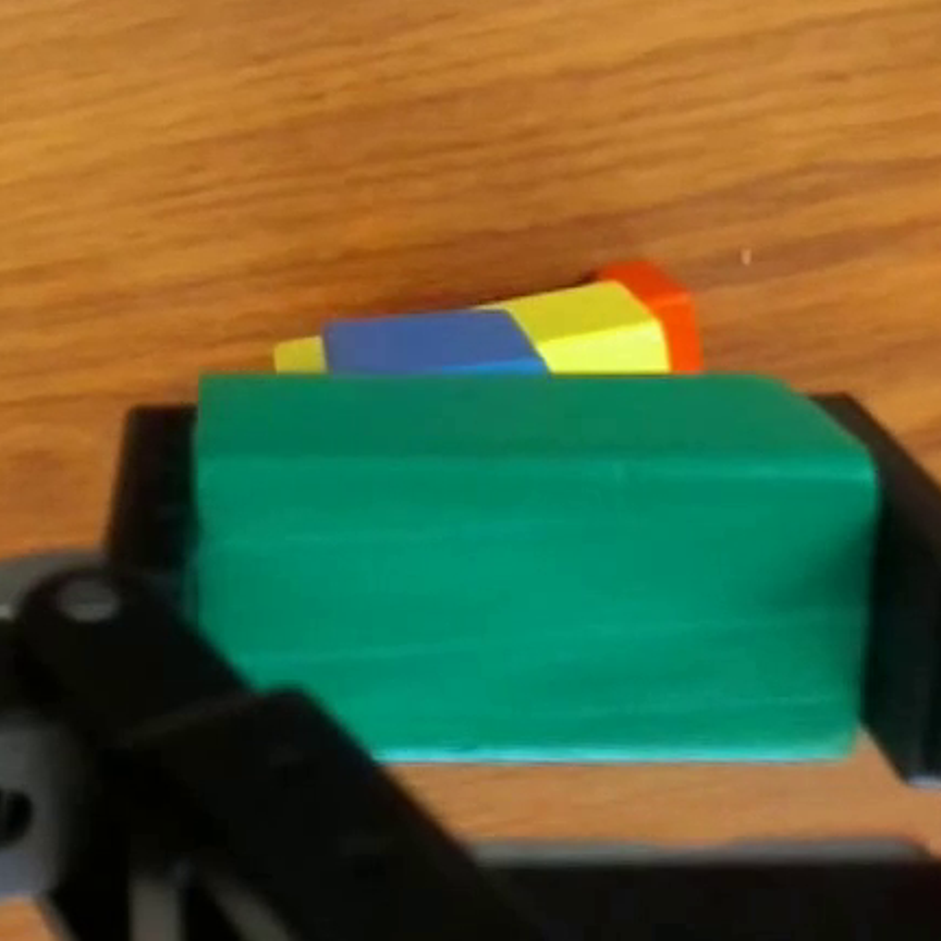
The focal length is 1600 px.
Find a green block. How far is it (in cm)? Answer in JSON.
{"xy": [539, 560], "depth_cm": 14.6}
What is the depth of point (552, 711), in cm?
14.8
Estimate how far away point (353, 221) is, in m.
0.30
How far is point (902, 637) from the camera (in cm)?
13.7
